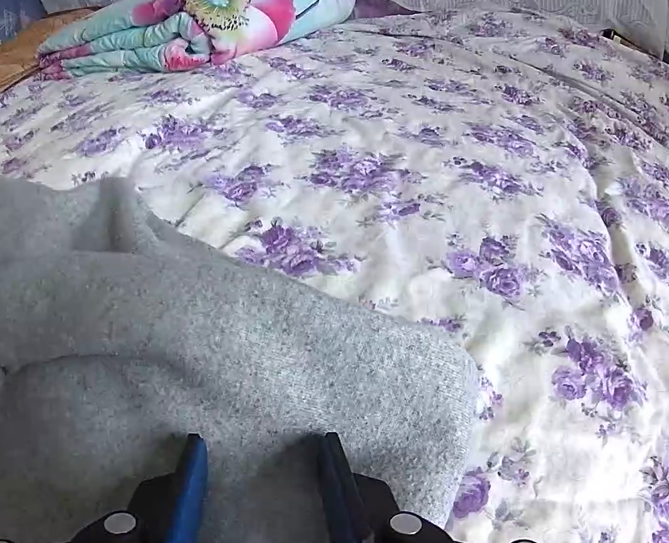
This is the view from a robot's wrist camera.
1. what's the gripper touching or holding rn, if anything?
looks like grey fabric between the open jaws, not clearly gripped
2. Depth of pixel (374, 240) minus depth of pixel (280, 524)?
Estimated 12.6 centimeters.
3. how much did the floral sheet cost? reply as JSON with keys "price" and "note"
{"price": null, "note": "can't tell the price from the photo"}
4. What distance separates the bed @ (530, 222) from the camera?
Maybe 23.9 centimeters.
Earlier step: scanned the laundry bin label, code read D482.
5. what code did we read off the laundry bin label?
The laundry bin label code was D482.
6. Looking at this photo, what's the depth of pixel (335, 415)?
It's about 10.8 centimeters away.
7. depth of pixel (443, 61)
The camera is 55.1 centimeters from pixel (443, 61).
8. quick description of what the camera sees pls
A gripper with open jaws is over a grey piece of fabric on a bed with a white and purple floral sheet, with a folded colourful blanket at the back.
